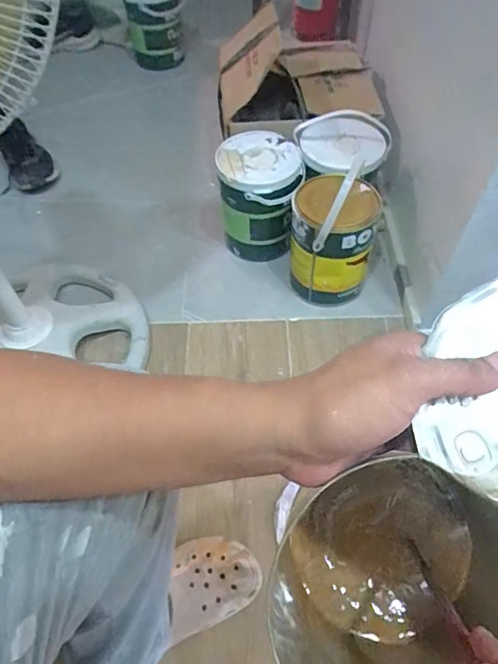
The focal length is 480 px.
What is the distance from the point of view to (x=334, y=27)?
152.2cm

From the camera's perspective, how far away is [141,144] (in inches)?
55.51

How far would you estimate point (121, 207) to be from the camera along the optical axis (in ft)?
4.11

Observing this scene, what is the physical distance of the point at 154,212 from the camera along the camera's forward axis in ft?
3.96

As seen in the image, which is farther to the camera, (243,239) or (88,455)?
(243,239)

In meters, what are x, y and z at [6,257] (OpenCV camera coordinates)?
(-0.554, -0.171, 1.097)

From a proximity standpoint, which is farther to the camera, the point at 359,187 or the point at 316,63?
the point at 316,63

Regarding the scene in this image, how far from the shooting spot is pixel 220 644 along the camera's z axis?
679mm

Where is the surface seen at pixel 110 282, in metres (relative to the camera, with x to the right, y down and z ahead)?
(-0.301, -0.107, 1.039)

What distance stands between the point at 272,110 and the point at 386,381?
1.15 meters

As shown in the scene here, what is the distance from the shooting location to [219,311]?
1.03 m

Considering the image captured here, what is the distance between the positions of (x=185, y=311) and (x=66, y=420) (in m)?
0.76

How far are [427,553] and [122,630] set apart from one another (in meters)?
0.35

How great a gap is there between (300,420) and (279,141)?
0.89 metres

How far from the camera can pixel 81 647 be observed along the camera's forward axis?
0.57 meters

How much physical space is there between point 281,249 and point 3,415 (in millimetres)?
868

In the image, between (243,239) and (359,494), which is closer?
(359,494)

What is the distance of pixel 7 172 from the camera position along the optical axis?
1234 mm

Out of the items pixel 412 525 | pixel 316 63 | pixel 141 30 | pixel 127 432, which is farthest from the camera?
pixel 141 30

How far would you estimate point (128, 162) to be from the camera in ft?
4.55

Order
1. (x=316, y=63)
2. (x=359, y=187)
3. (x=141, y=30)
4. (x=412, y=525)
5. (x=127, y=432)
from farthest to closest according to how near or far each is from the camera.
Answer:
1. (x=141, y=30)
2. (x=316, y=63)
3. (x=359, y=187)
4. (x=412, y=525)
5. (x=127, y=432)

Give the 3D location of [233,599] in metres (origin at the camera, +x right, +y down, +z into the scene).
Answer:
(-0.022, 0.375, 0.675)

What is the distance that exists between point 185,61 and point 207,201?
77.1 cm
